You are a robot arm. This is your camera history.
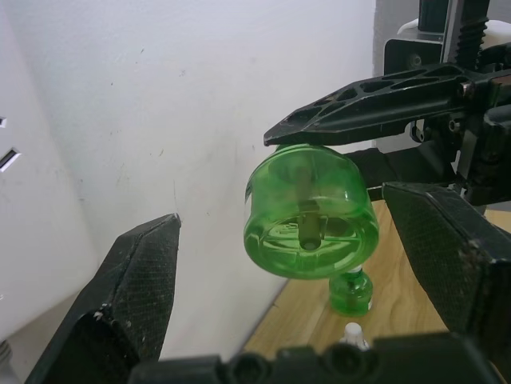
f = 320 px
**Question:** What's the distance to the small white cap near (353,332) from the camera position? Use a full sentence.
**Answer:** The z-distance from the camera to the small white cap near (353,332) is 0.338 metres.

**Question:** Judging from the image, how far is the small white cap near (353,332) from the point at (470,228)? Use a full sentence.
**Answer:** The small white cap near (353,332) and the point at (470,228) sit about 0.314 metres from each other.

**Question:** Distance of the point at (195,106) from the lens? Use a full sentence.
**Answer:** Relative to the camera, the point at (195,106) sits at a depth of 0.283 metres.

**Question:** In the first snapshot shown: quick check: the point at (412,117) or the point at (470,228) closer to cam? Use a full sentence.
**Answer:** Between the point at (412,117) and the point at (470,228), the one that comes first in depth is the point at (470,228).

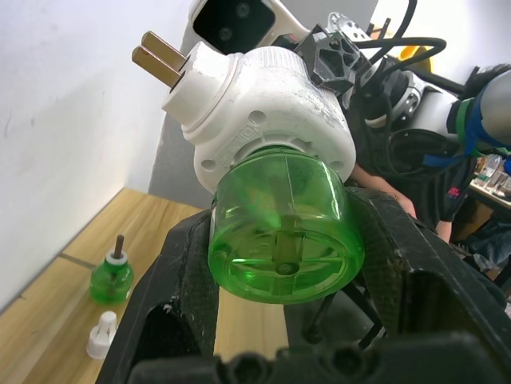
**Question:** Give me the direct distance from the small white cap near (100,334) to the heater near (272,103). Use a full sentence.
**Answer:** The straight-line distance between the small white cap near (100,334) and the heater near (272,103) is 0.290 metres.

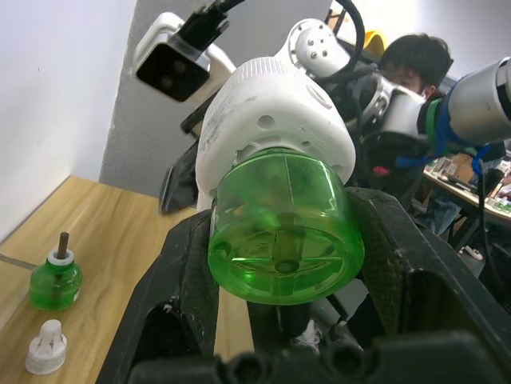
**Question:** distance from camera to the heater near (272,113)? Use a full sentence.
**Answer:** From the lens, the heater near (272,113) is about 0.099 metres away.

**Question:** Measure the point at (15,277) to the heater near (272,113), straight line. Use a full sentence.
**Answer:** Taking depth into account, the point at (15,277) and the heater near (272,113) are 0.367 metres apart.

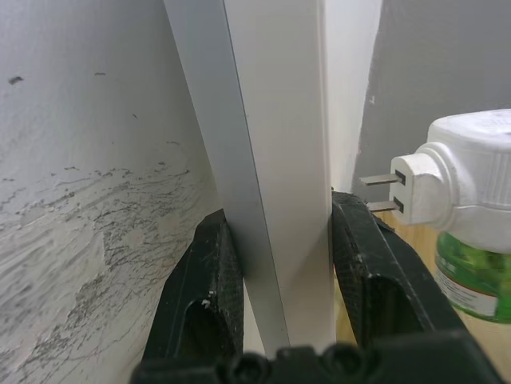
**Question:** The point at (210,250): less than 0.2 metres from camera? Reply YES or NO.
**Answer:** YES.

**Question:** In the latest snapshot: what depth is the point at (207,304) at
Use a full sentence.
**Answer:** Relative to the camera, the point at (207,304) sits at a depth of 0.063 metres.

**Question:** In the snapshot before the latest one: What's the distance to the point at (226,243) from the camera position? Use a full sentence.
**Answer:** The distance from the camera to the point at (226,243) is 0.078 metres.

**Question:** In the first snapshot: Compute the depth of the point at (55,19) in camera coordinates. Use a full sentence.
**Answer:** The estimated depth of the point at (55,19) from the camera is 0.171 metres.

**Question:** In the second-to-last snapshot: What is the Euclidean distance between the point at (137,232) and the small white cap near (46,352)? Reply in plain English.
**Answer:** Straight-line distance, the point at (137,232) to the small white cap near (46,352): 0.238 metres.

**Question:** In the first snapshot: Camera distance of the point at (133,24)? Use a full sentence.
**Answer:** The depth of the point at (133,24) is 0.215 metres.

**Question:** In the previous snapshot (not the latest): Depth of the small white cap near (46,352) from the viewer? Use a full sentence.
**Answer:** The depth of the small white cap near (46,352) is 0.258 metres.

